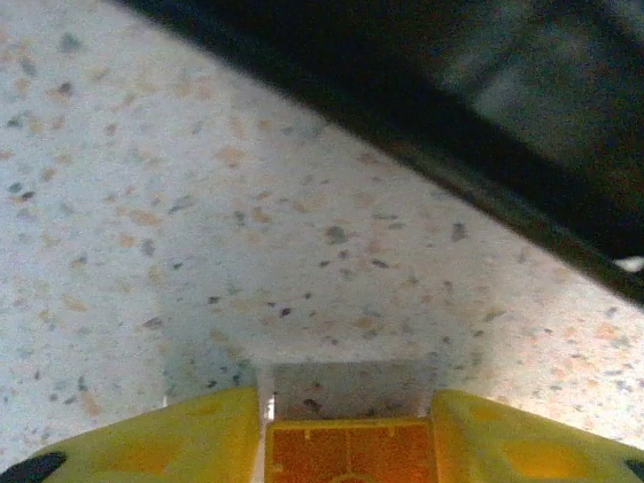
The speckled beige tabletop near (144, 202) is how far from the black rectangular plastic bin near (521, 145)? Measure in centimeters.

6.6 cm

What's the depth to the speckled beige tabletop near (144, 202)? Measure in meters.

0.079 m

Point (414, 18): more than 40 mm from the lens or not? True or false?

true

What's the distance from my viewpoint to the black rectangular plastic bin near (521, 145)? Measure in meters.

0.075 m

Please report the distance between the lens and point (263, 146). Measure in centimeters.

7.6 cm

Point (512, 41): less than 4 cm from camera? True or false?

false

